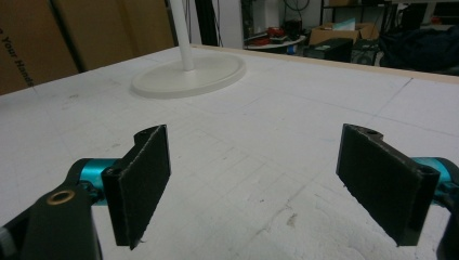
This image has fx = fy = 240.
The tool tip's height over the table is 67 mm.
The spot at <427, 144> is 0 mm above the table.
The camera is 130 mm above the table.
